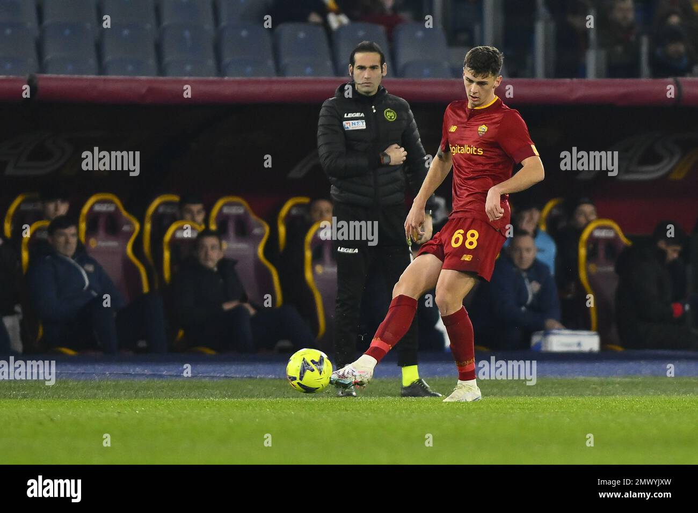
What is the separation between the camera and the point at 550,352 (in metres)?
10.9

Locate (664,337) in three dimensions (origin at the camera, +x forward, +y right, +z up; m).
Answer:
(11.40, 2.76, -0.71)

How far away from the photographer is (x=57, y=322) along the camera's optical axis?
34.2ft

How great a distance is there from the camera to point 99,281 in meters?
10.6

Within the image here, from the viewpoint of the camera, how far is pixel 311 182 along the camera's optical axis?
11930mm

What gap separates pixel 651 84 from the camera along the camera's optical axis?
414 inches

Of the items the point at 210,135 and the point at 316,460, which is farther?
the point at 210,135

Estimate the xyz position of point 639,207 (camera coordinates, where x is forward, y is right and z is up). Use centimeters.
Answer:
(1230, 273, 46)

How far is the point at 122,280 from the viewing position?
11.3 meters

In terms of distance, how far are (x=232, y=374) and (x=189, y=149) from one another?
3024mm

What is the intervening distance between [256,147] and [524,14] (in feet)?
12.6

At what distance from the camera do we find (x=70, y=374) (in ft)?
29.1

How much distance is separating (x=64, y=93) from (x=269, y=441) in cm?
575

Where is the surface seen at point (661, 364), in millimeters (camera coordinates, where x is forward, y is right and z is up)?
(10172, 2432, -843)

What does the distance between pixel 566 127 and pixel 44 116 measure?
448cm

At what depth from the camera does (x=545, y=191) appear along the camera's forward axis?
40.0 ft

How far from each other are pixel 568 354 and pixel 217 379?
11.1ft

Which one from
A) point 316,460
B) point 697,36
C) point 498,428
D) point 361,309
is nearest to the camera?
point 316,460

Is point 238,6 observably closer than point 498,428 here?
No

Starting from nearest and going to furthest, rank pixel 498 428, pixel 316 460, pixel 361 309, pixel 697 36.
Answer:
pixel 316 460
pixel 498 428
pixel 361 309
pixel 697 36

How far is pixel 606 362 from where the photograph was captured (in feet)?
33.9

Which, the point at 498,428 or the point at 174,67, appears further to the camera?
the point at 174,67

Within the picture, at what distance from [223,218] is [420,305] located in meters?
1.95
